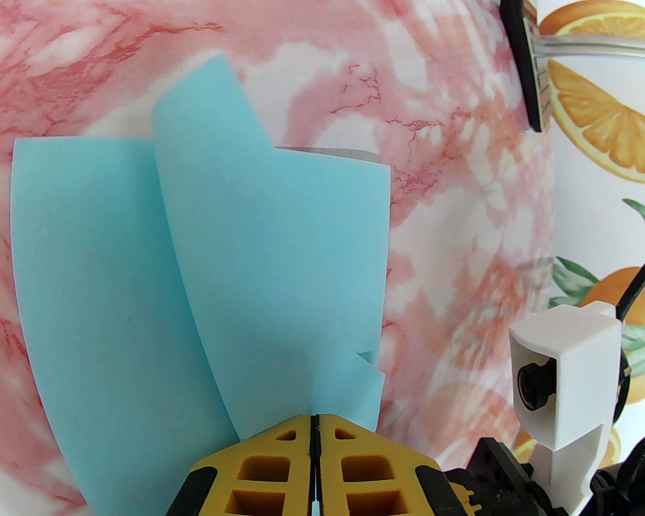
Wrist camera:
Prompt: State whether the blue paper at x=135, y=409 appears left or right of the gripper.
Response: Left.

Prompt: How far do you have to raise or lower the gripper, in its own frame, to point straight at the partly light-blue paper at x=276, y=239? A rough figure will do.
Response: Up by 5 cm.

